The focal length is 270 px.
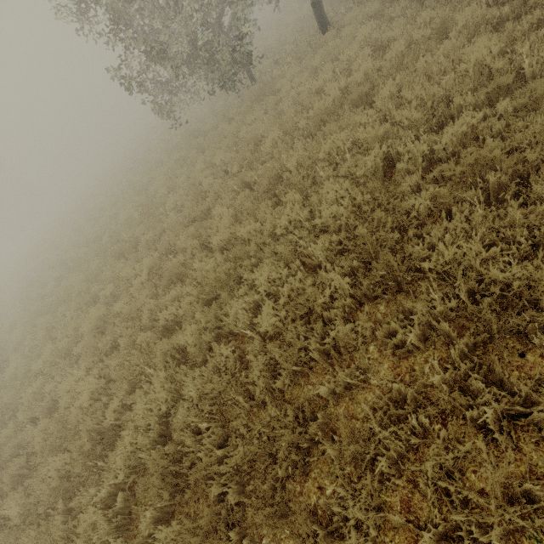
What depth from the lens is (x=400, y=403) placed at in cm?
277

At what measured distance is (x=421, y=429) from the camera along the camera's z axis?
2.44 m

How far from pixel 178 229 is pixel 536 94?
7.88 metres

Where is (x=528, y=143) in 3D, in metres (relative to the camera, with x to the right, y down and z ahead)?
(2.95, -1.48, 3.13)

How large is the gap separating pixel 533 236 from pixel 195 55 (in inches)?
493

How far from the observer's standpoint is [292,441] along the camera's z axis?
2.88 metres

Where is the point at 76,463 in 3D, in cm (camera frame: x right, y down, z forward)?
(-331, 325, 461)

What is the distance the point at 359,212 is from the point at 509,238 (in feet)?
5.96

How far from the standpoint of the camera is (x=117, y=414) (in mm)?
4863

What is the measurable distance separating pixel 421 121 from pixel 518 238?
9.24ft

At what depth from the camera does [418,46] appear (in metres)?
6.39

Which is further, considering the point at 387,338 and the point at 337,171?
the point at 337,171

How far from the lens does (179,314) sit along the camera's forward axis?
558cm

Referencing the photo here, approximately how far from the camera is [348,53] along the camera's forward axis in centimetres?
797

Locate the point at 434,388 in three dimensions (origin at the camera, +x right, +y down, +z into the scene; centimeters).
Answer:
(160, 115, 268)

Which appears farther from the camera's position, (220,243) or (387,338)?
(220,243)

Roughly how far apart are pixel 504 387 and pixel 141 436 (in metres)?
4.69

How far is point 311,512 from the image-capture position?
2562 mm

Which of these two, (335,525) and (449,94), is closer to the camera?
(335,525)

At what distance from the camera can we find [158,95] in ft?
42.4

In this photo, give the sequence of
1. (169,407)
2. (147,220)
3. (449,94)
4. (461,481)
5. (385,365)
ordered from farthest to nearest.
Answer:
(147,220)
(449,94)
(169,407)
(385,365)
(461,481)

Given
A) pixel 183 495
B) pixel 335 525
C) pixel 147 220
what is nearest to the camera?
pixel 335 525
